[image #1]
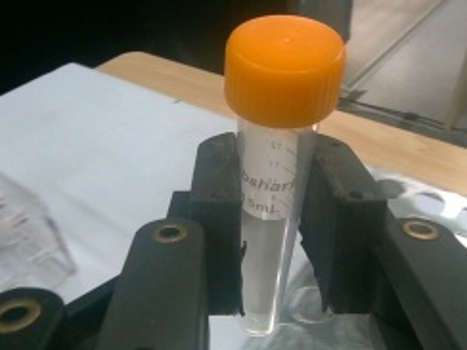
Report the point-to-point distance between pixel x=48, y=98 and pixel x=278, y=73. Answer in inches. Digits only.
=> 19.7
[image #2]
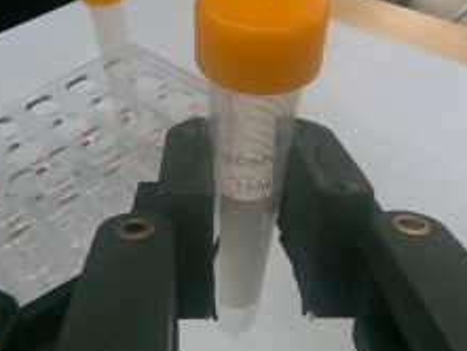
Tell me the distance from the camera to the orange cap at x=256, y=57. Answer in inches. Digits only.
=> 2.5
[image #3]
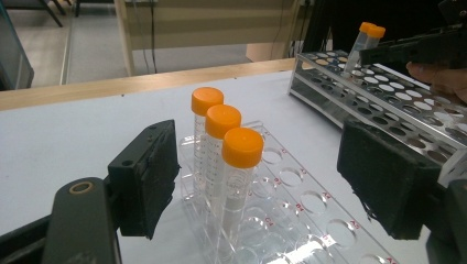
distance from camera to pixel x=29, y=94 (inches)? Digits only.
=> 14.9
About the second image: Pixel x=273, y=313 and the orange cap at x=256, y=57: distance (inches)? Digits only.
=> 7.1
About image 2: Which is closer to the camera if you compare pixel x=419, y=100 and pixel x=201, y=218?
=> pixel x=201, y=218
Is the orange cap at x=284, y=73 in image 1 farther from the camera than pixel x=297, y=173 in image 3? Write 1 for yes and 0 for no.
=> 0
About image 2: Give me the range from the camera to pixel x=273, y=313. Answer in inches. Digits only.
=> 8.7
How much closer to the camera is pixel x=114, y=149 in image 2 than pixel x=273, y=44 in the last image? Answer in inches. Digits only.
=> 61.5
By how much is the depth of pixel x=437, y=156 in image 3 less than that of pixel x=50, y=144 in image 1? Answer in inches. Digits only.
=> 7.3
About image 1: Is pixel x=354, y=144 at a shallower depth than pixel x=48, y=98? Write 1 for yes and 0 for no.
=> 1
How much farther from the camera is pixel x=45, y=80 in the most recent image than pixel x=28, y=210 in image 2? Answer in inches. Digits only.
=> 60.8
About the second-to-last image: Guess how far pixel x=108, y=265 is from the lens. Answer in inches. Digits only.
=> 2.5
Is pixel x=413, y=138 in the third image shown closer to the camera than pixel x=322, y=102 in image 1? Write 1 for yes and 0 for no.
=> 0
